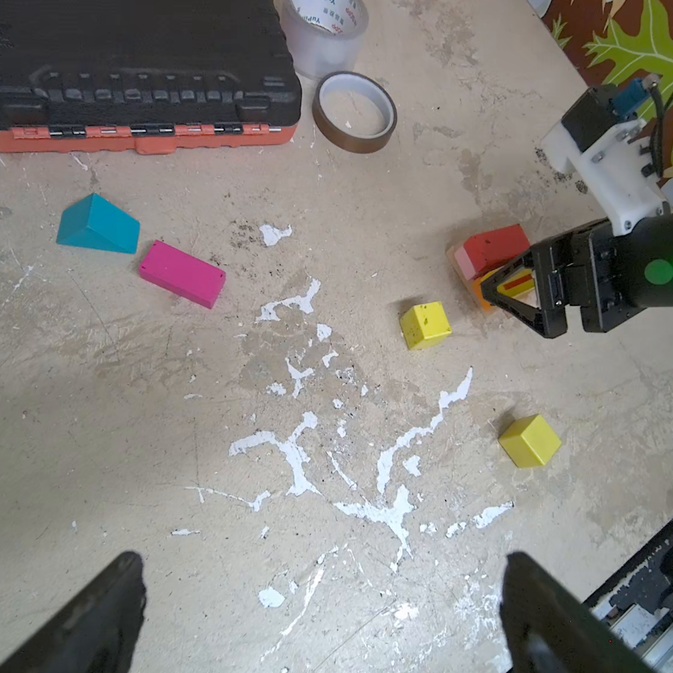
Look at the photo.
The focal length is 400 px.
Determine the distance from the black tool case at (65, 74) to the cube at (531, 442). I need it in centimetres. Answer: 45.4
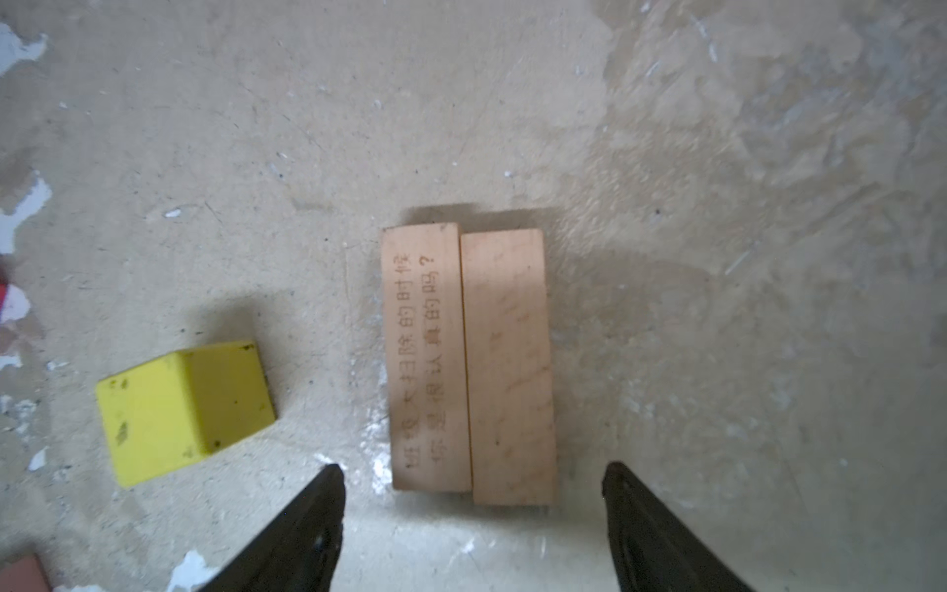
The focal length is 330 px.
Determine the distance from the yellow-green cube at (189, 401) to the blank wood bar at (504, 257). I need it in centimetres. Answer: 9.6
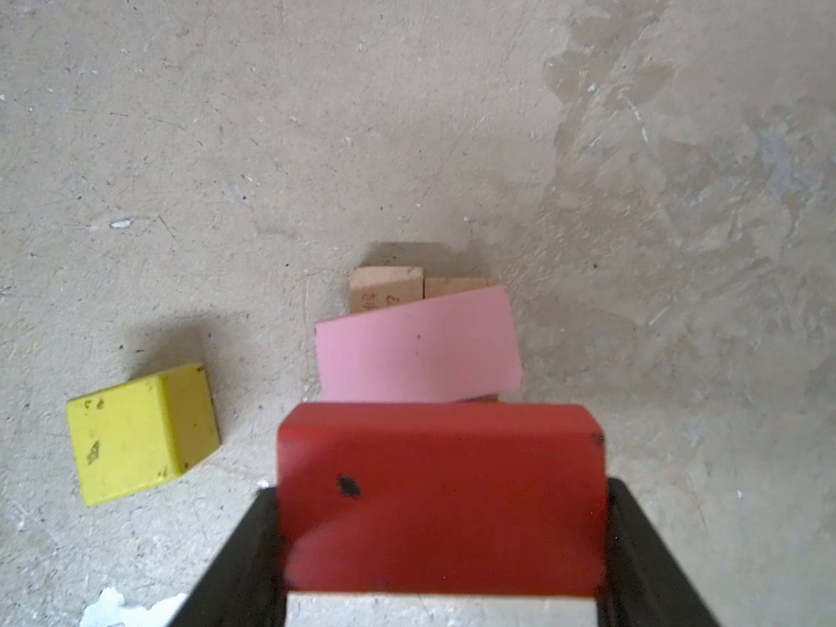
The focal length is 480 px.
Determine the distance from the pink block at (431, 351) to the red block at (455, 499). I need it in centimetres. Answer: 6.0
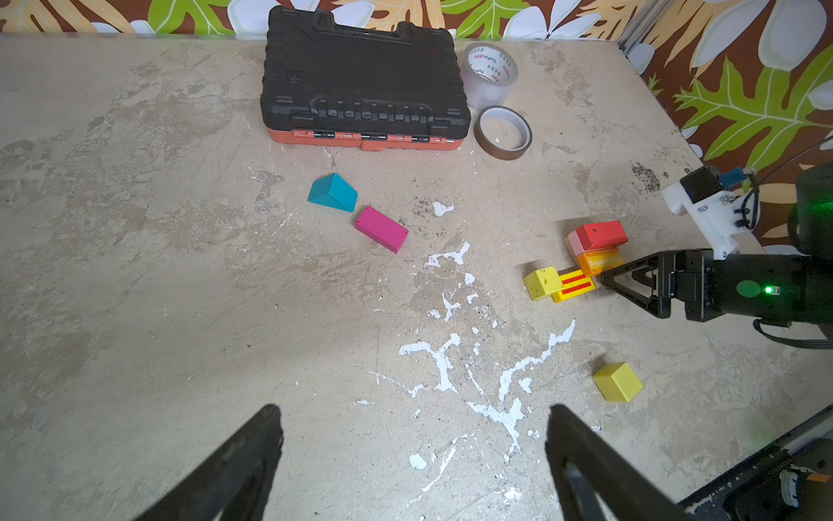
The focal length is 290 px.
Determine the distance from the magenta block at (374, 225) to the black case at (345, 78). I need it in centimetres. Answer: 18.2
